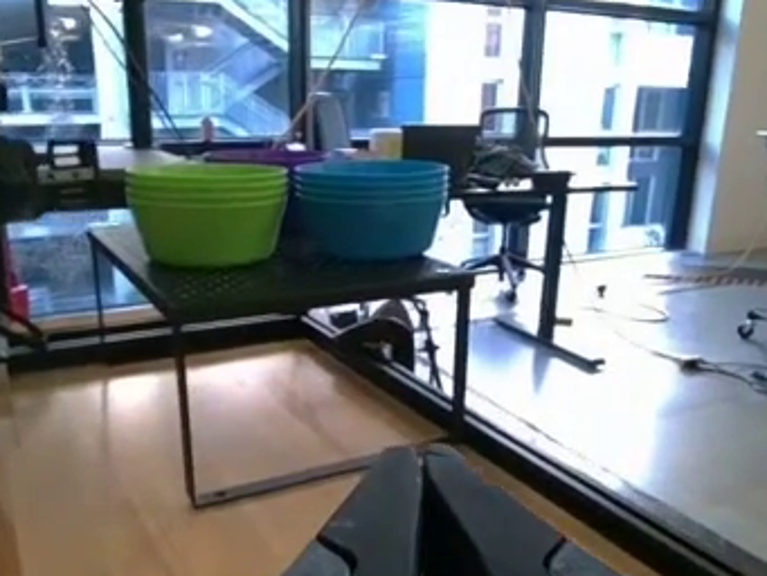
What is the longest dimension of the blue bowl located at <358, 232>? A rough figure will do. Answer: Probably 103 millimeters.
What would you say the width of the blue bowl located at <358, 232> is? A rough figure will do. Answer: Around 42 millimeters across.
